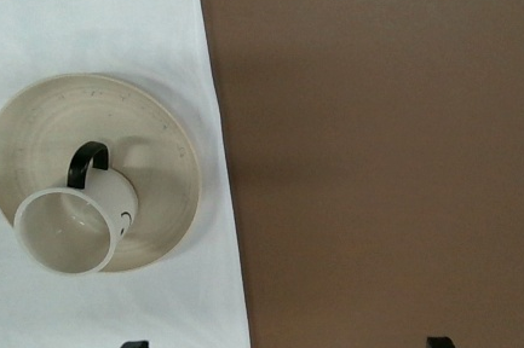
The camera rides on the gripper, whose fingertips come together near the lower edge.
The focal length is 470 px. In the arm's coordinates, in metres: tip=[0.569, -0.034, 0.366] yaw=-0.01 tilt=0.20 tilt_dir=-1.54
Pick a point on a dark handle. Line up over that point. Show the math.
Dark handle: pixel (92, 150)
Going straight down, the gripper lands at: (303, 128)
Error right in the image ≈ -0.206 m
Error up in the image ≈ -0.007 m
Image right, in the arm's axes = (cos(yaw), sin(yaw)) = (cos(-0.01), sin(-0.01)) = (1.000, -0.010)
Image up, in the arm's axes = (-sin(yaw), cos(yaw)) = (0.010, 1.000)
Move = error right × image right + error up × image up = -0.206 × (1.000, -0.010) + (-0.007) × (0.010, 1.000) = (-0.206, -0.005) m
Target = tip + move = (0.569, -0.034) + (-0.206, -0.005) = (0.363, -0.039) m
Distance to move = √((-0.206)² + (-0.005)²) = 0.206 m
Lined up to begin with (within 0.02 m)? 0.206 ≥ 0.02, so no
